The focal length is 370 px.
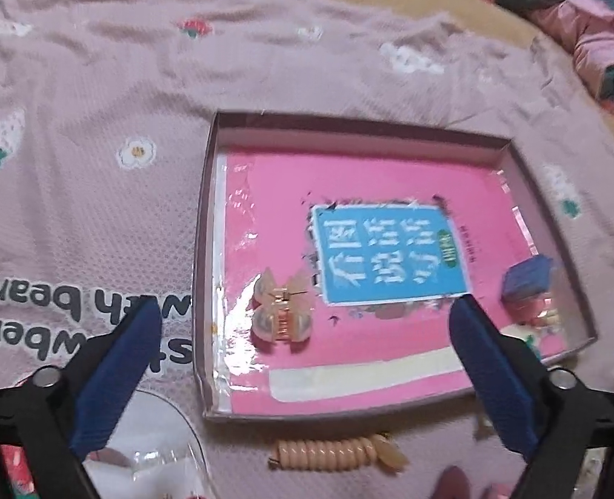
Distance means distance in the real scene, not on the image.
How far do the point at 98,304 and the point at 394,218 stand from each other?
0.766 ft

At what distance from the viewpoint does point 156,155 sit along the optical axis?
11.34 inches

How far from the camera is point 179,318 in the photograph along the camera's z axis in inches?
9.02

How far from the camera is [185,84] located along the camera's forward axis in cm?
32.4

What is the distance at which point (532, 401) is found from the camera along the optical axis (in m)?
0.07

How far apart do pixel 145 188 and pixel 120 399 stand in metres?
0.22

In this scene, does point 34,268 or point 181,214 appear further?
point 181,214

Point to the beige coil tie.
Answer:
(334, 456)

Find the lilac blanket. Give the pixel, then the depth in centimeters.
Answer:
(62, 154), 25.8 centimeters

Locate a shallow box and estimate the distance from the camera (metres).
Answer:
(389, 130), 0.320 metres

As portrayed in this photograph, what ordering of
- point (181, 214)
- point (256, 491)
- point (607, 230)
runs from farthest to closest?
1. point (607, 230)
2. point (181, 214)
3. point (256, 491)

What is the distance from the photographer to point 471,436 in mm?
222

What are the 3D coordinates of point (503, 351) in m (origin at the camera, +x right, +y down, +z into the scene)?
(0.051, 0.028, 0.086)

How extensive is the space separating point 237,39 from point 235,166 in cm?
20.0

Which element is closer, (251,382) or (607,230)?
(251,382)

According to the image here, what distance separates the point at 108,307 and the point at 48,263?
0.06 metres

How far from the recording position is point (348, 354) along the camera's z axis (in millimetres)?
241

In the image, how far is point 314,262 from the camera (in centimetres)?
27.0

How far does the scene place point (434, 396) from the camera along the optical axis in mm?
199

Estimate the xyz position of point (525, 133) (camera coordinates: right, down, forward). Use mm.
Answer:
(284, -142, 407)
